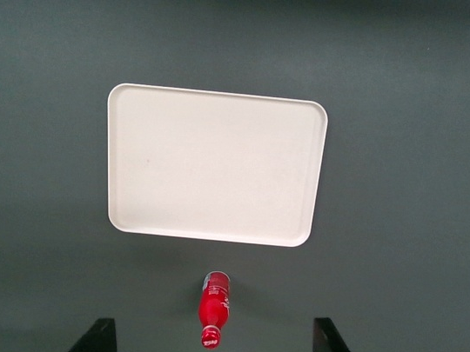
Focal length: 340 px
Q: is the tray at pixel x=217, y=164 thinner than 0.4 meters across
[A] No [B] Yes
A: B
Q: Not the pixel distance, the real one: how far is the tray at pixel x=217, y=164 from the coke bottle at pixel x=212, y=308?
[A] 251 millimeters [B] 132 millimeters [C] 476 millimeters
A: A
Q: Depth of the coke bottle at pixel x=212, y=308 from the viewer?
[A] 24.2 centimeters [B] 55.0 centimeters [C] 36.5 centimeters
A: B
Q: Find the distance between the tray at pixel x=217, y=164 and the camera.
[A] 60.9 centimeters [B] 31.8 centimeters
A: A
